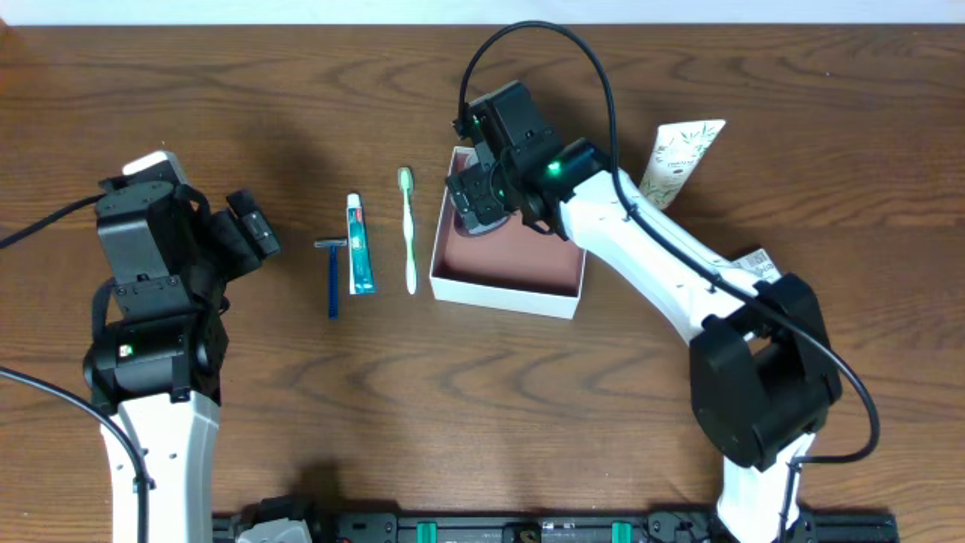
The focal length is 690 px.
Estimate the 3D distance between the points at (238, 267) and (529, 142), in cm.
29.9
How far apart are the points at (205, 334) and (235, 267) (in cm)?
16.2
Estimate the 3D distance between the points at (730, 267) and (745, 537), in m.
0.305
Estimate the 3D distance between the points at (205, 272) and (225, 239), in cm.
6.4
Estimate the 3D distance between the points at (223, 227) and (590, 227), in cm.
32.9
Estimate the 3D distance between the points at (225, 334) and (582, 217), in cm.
30.3
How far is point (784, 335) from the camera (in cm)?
52.0
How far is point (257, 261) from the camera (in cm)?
64.8
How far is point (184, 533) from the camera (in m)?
0.432
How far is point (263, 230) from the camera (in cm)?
65.6
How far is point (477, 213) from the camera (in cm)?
77.4
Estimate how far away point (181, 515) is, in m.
0.435
